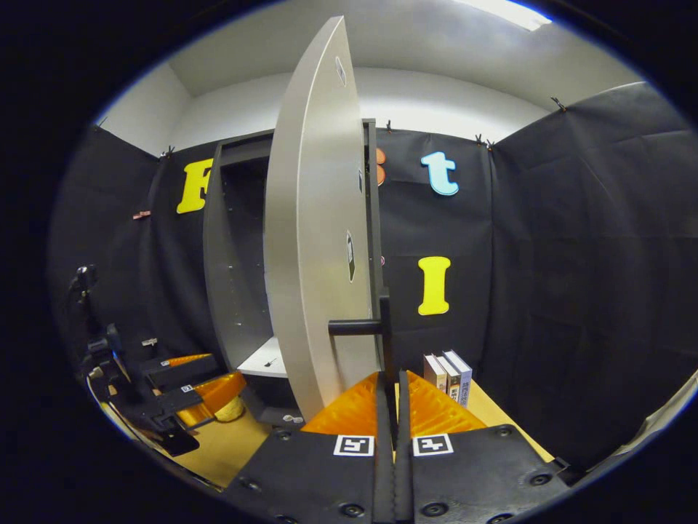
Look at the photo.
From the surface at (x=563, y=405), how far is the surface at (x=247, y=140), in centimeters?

141.4 cm

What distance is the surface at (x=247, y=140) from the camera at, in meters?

0.450 m

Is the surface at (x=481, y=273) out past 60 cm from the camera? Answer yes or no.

yes

